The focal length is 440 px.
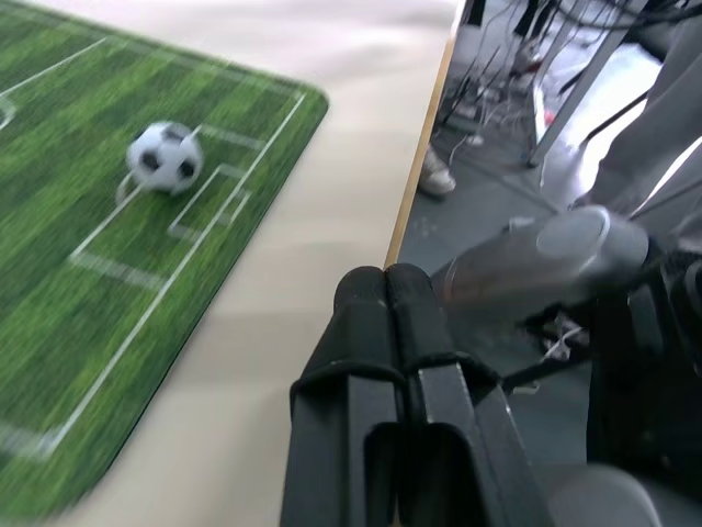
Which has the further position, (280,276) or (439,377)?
(280,276)

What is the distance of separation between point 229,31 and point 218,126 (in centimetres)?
10.6

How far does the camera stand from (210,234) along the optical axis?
0.135m

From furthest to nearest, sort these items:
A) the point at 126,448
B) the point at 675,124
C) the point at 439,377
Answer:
the point at 675,124 → the point at 126,448 → the point at 439,377

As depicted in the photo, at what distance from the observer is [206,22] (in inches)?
9.85

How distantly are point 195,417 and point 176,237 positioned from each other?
0.058m

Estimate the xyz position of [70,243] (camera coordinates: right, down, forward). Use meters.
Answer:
(-0.081, -0.006, 0.124)

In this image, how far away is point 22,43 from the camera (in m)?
0.202

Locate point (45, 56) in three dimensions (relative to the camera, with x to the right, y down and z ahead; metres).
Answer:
(-0.141, -0.096, 0.197)

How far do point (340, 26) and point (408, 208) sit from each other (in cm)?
17.2

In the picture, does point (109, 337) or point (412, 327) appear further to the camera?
point (109, 337)

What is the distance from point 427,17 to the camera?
11.81 inches

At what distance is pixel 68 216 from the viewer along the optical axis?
131mm

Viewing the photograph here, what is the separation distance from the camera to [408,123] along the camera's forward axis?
0.661 feet

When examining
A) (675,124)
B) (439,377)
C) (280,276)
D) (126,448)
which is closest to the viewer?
(439,377)

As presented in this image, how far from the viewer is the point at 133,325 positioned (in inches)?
4.31

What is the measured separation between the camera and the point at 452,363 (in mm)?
69

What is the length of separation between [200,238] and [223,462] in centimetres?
6.8

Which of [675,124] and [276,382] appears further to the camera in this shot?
[675,124]

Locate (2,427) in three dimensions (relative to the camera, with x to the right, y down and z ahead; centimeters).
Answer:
(-7.2, 3.4, 8.9)

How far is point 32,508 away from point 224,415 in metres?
0.038

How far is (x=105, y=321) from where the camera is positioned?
108mm

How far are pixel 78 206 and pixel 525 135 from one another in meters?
1.672
